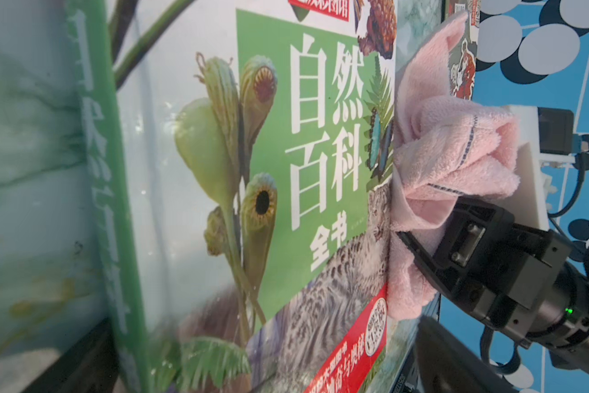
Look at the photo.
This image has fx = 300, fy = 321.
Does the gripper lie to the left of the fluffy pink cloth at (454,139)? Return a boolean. true
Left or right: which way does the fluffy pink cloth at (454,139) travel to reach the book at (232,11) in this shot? left
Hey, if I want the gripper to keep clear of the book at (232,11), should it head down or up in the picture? down
